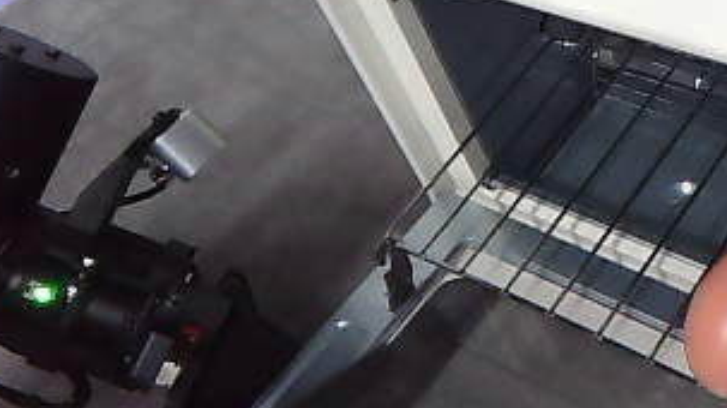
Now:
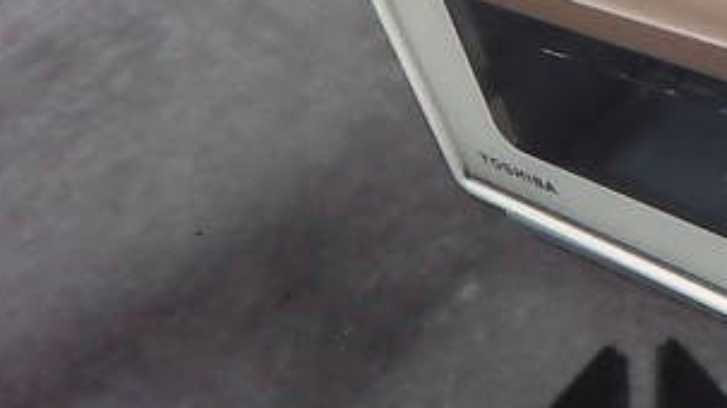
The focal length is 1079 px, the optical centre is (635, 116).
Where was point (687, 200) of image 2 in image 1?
[638, 213]
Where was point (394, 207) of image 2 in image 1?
[380, 227]
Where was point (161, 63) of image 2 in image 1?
[152, 97]
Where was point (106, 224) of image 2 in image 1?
hidden
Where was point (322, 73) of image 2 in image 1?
[303, 101]
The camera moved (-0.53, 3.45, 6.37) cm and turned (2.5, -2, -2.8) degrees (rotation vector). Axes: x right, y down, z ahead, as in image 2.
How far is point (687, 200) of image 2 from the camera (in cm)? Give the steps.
Match in image 1: (638, 213)
Lens distortion: small
Without the rotation = (638, 213) rotated by (-2.5, 2, 2.8) degrees = (670, 262)
Shift in y = 262 - 200 = 62 px
Pixels from centre = 262 - 116 = 146 px
Depth = (focal length * move down - pixels from centre * move ahead) / shift = (1079 * 3.45 - 146 * 6.37) / 62 = (3722.55 - 930.02) / 62 = 2792.53 / 62 = 45.0 cm
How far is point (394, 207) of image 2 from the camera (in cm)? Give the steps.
Match in image 1: (380, 227)
Lens distortion: small
Without the rotation = (380, 227) rotated by (-2.5, 2, 2.8) degrees = (412, 262)
Shift in y = 262 - 207 = 55 px
Pixels from centre = 262 - 116 = 146 px
Depth = (focal length * move down - pixels from centre * move ahead) / shift = (1079 * 3.45 - 146 * 6.37) / 55 = (3722.55 - 930.02) / 55 = 2792.53 / 55 = 50.8 cm
